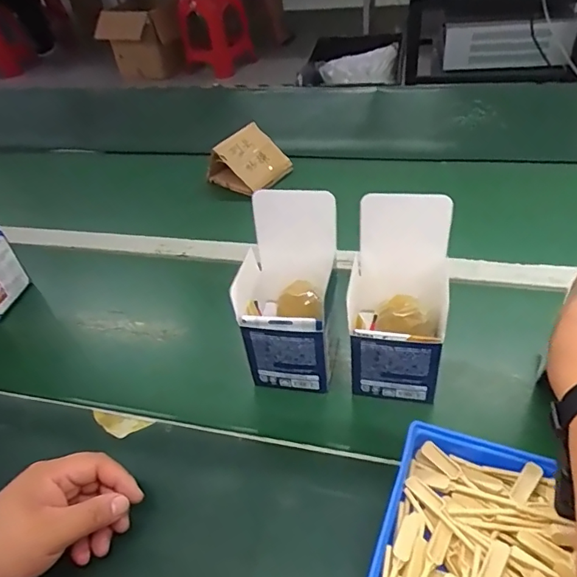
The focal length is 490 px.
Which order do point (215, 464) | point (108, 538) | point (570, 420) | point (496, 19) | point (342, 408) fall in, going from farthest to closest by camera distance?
point (496, 19) > point (342, 408) > point (215, 464) > point (108, 538) > point (570, 420)

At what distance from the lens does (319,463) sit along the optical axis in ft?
1.42

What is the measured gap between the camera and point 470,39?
1.90 metres

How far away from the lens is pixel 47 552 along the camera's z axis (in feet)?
1.17

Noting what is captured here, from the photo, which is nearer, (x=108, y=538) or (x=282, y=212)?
(x=108, y=538)

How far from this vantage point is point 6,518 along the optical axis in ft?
1.18

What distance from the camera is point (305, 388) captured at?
1.643ft

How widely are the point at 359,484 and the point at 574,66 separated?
7.434 feet

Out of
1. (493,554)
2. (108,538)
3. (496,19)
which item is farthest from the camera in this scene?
(496,19)

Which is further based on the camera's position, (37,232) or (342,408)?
(37,232)

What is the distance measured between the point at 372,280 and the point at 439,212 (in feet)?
0.32

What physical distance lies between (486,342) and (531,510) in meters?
0.18

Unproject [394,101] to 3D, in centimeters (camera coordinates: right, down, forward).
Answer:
(23.4, -41.0, 106.7)

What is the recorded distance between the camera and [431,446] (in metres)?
0.41

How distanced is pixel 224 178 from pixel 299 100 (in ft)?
1.19

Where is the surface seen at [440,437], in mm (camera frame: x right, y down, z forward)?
(129, 126, 410)

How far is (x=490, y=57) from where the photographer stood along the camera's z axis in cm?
200.8

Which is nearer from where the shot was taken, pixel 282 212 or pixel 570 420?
pixel 570 420

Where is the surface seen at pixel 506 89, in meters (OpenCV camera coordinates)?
(0.447, -0.409, 0.996)

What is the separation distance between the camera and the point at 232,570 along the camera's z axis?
1.271ft

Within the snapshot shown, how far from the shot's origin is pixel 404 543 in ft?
1.17

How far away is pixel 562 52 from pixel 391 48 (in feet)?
2.97

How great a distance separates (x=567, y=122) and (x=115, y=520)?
40.67 inches
